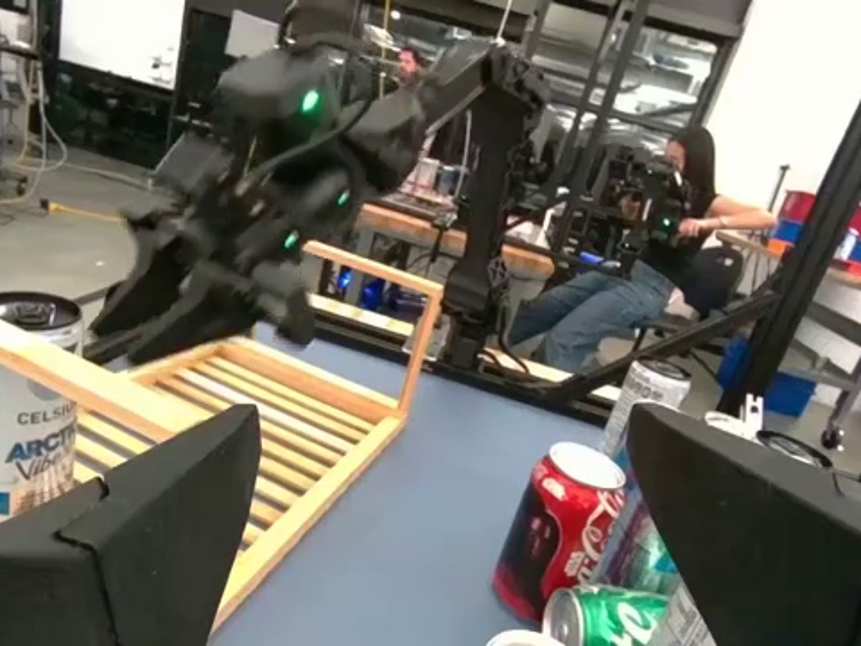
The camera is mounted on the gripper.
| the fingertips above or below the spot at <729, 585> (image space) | above |
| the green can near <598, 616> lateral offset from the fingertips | right by 122 mm |
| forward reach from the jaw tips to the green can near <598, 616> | 190 mm |
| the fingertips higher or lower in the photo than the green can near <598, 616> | higher |
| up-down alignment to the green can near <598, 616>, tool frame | down by 247 mm |
